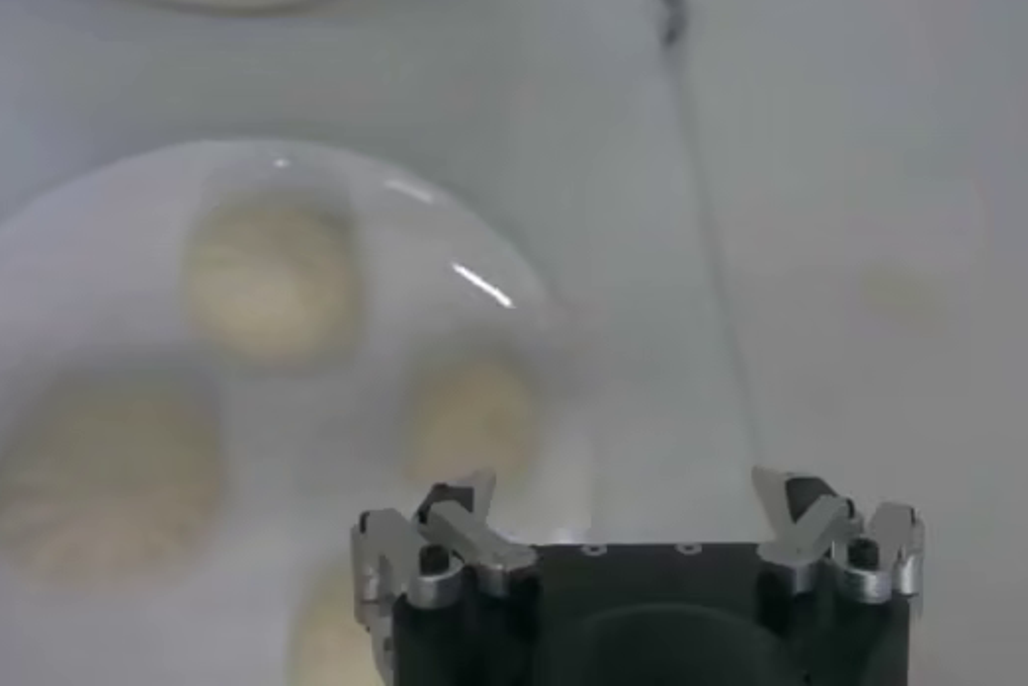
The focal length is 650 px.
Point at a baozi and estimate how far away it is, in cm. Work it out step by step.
Position in the image: (271, 275)
Endpoints: (273, 194), (273, 364)
Span in pixels = 364 - 194 = 170 px
Real span ≈ 8.7 cm
Depth = focal length * real span / span in pixels = 650 * 8.7 / 170 = 33.3 cm
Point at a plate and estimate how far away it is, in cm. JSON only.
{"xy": [76, 216], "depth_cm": 28.5}
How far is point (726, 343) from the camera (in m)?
0.507
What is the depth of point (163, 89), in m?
0.330
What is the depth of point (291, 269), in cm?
33.9
